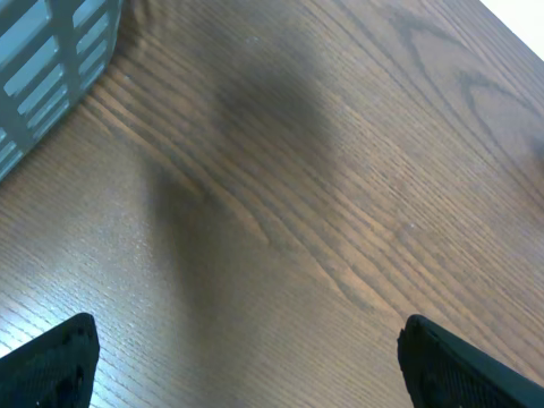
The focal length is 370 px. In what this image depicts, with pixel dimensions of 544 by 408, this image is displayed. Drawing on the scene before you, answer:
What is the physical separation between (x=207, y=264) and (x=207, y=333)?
4.8 cm

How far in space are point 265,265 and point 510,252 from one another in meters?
0.253

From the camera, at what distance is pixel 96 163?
243mm

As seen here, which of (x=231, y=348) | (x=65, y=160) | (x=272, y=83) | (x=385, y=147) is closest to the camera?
(x=65, y=160)

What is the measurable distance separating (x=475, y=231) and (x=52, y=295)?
1.171 feet

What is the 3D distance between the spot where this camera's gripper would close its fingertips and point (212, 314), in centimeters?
17.1

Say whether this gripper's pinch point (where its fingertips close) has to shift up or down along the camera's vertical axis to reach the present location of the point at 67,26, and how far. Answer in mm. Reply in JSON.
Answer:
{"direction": "up", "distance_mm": 100}

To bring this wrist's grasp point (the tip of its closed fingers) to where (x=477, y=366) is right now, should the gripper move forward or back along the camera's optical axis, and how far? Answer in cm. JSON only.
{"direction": "back", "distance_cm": 2.7}

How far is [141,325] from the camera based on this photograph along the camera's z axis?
23.8 centimetres

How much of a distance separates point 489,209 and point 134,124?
0.333m

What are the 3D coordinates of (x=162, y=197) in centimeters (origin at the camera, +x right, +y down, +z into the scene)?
(-7.8, -0.4, 25.6)

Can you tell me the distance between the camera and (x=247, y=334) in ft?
0.864

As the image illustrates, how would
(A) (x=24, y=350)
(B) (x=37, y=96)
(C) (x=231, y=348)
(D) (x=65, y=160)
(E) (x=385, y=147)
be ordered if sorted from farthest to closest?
(E) (x=385, y=147), (C) (x=231, y=348), (D) (x=65, y=160), (B) (x=37, y=96), (A) (x=24, y=350)

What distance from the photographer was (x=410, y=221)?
1.089 feet

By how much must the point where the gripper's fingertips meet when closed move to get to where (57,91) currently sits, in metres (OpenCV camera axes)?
(-0.093, -0.087, 0.070)

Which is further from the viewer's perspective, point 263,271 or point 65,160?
point 263,271

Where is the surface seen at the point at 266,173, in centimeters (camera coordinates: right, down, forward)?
(-0.5, -2.3, 28.8)

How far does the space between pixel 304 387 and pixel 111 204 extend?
0.629 feet

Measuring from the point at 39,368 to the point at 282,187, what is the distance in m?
0.234

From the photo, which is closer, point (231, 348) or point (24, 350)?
point (24, 350)

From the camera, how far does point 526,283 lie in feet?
1.219

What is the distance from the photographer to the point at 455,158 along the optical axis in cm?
36.3

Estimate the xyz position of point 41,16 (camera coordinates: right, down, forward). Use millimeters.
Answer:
(-73, -60, 111)

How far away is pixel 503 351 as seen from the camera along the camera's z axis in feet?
1.142

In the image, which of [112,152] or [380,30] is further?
[380,30]

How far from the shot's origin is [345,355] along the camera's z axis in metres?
0.289

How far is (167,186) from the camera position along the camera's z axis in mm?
258
